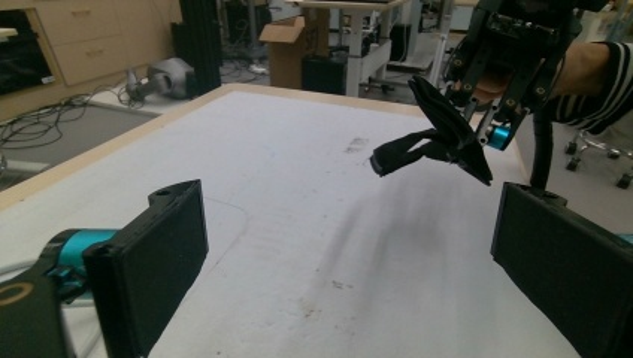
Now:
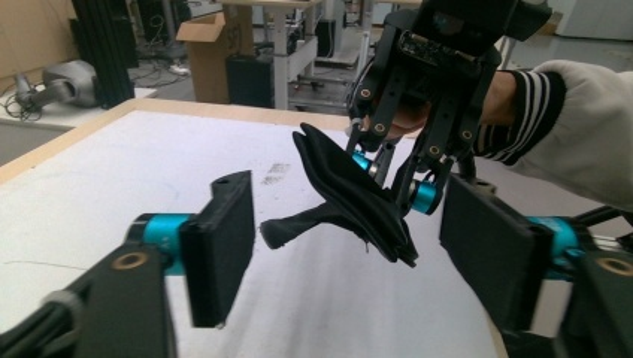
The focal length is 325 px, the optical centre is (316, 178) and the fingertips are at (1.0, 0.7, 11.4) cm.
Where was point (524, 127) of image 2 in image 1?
[613, 94]
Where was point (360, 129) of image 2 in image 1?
[453, 88]
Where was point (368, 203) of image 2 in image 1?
[459, 119]
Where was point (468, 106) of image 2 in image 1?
[543, 69]
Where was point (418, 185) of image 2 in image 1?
[495, 128]
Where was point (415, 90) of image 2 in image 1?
[500, 59]
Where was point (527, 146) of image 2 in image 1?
[617, 115]
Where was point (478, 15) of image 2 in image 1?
out of view
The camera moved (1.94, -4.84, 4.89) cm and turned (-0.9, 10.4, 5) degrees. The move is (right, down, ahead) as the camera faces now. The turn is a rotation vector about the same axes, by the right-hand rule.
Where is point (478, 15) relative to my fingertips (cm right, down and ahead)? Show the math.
Match in image 1: out of view, so can't triangulate
Estimated depth: about 16.1 cm
Right of the camera = (x - centre x) * depth / focal length = (478 - 316) * 16.1 / 325 = 8.0 cm
Down from the camera = (y - centre y) * depth / focal length = (15 - 178) * 16.1 / 325 = -8.1 cm
From the fingertips = (right, down, depth) - fingertips = (8.0, -8.1, 16.1) - (1.0, 0.7, 11.4) = (7.0, -8.8, 4.7) cm
Between the fingers? no
